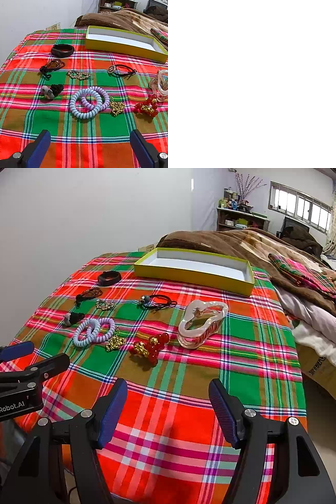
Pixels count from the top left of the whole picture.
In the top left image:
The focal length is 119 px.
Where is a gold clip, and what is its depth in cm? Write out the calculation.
Position in the image: (79, 74)
Endpoints: (67, 73), (90, 77)
Span in the image = √((90 − 67)² + (77 − 73)²) = 23 px
Real span ≈ 5.1 cm
Distance = focal length × real span / span in the image = 119 × 5.1 / 23 = 26.4 cm
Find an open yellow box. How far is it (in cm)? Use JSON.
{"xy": [130, 49], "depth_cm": 31.5}
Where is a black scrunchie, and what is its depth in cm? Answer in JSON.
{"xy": [54, 90], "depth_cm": 20.5}
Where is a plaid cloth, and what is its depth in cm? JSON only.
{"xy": [91, 159], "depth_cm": 14.5}
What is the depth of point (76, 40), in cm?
36.9
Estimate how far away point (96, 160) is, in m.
0.145
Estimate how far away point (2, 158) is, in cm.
12.6
